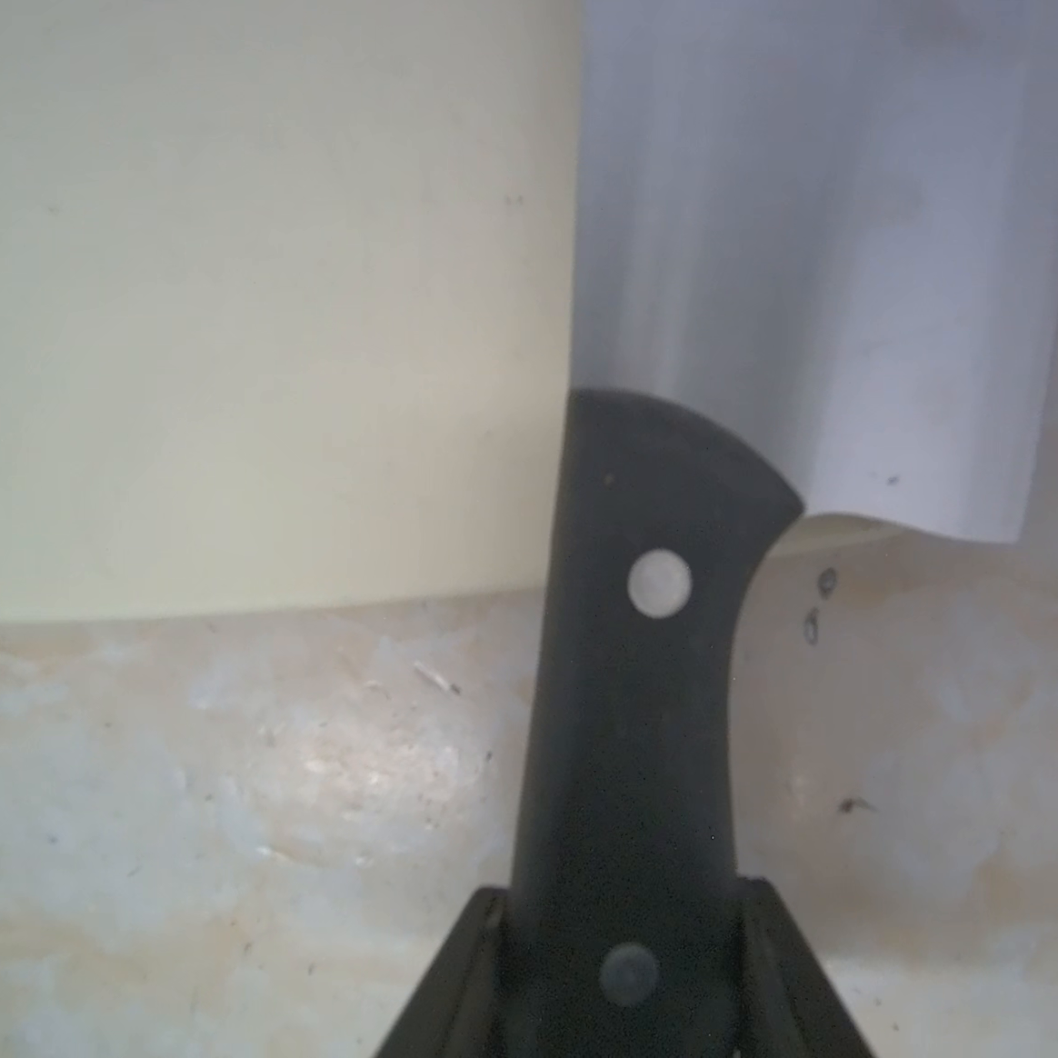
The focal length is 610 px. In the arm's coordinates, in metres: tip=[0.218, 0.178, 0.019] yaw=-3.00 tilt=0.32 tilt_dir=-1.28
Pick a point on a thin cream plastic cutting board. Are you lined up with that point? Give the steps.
Thin cream plastic cutting board: at (128, 297)
Going straight down, the gripper lands at: (618, 882)
Gap right in the picture ~ -0.071 m
Gap up in the picture ~ 0.081 m
Picture right, in the arm's axes = (cos(yaw), sin(yaw)) = (cos(-3.00), sin(-3.00)) = (-0.990, -0.141)
Picture up, in the arm's axes = (-sin(yaw), cos(yaw)) = (0.141, -0.990)
Move = gap right * picture right + gap up * picture up = -0.071 * (-0.990, -0.141) + 0.081 * (0.141, -0.990) = (0.082, -0.070) m
Goal = tip + move = (0.218, 0.178) + (0.082, -0.070) = (0.300, 0.108) m
Distance to move = sqrt(0.082**2 + (-0.070)**2) = 0.108 m
Lined up (within 0.02 m)? 0.108 >= 0.02, so no
